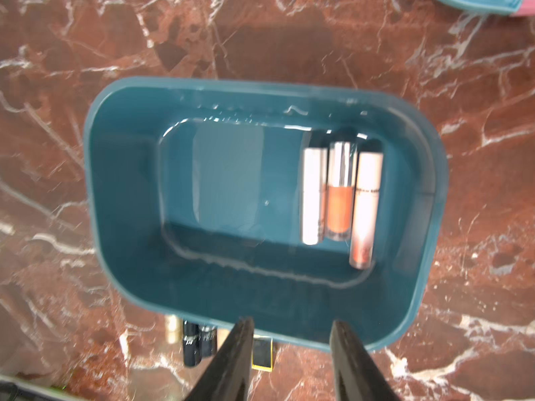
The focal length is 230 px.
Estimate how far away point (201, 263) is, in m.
0.234
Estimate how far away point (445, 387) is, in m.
0.227
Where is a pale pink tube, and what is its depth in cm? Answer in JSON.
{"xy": [369, 162], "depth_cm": 17.6}
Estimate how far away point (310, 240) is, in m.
0.195
